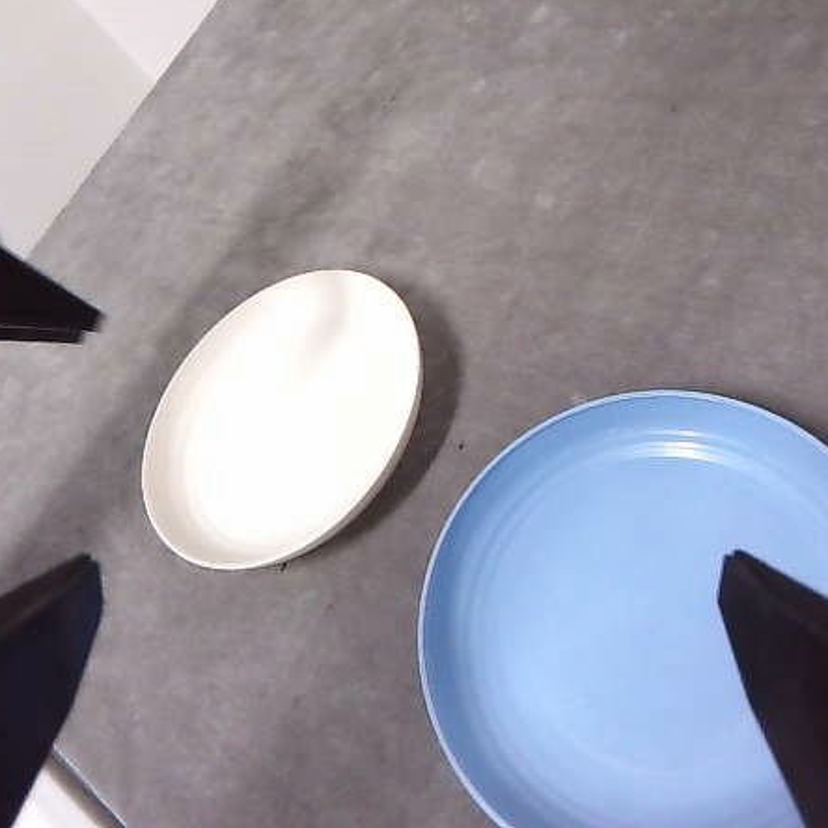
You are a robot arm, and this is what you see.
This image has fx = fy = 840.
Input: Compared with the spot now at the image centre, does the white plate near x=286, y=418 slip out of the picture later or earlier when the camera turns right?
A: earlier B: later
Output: A
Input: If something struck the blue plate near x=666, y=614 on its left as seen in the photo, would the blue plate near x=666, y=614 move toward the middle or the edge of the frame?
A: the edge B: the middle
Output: A
